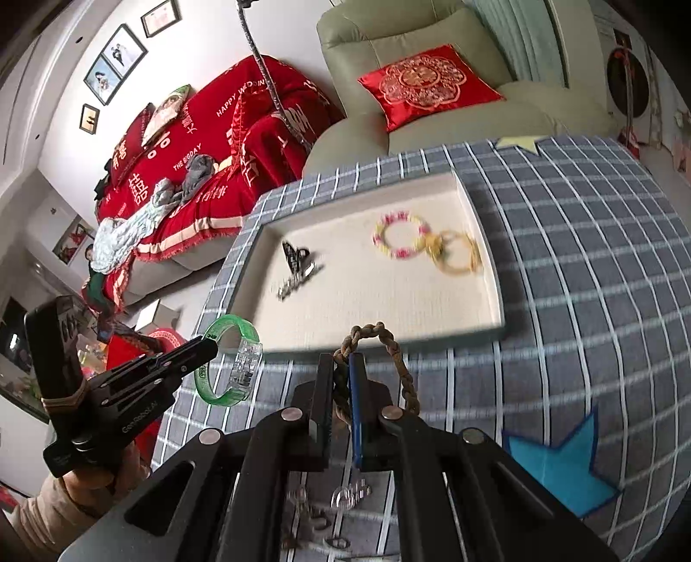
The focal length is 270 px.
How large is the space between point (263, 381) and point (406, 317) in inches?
6.50

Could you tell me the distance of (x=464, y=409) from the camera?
0.569 feet

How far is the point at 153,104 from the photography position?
124.2cm

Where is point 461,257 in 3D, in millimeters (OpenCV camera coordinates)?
(123, -38, 245)

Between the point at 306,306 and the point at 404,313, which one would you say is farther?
the point at 306,306

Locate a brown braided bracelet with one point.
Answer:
(404, 372)

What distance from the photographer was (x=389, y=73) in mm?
704

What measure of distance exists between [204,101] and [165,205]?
70.3 centimetres

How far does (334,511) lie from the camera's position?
0.165 metres

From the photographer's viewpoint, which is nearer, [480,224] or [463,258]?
[480,224]

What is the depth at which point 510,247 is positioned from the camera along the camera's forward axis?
0.226m

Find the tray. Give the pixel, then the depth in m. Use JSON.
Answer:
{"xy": [480, 335], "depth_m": 0.176}

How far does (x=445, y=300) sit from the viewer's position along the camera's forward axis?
0.229 meters

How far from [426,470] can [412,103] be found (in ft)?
2.986

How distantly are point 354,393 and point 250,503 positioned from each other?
55 mm

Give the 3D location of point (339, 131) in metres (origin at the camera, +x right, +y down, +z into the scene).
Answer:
(0.004, -0.530, 0.743)

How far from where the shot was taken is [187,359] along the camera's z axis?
0.601 ft

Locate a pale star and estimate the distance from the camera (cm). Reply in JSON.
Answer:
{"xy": [521, 143], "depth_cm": 29.9}

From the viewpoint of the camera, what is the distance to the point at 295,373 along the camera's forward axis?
10.26 inches

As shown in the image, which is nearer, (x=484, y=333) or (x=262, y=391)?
(x=484, y=333)
